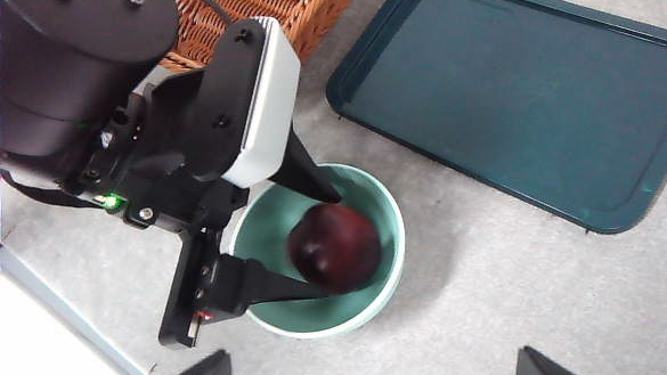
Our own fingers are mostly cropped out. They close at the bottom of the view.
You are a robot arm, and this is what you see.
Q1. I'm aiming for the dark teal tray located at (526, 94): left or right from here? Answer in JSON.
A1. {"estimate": "right"}

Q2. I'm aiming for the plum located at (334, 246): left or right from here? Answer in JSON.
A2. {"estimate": "left"}

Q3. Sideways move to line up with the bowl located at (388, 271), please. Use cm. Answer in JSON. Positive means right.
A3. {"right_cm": 0.9}

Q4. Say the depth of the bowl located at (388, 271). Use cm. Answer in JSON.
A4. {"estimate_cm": 34.4}

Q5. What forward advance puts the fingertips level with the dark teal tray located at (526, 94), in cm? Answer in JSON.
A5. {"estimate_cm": 30.0}

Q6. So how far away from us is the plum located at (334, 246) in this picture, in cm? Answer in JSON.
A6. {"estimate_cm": 32.1}

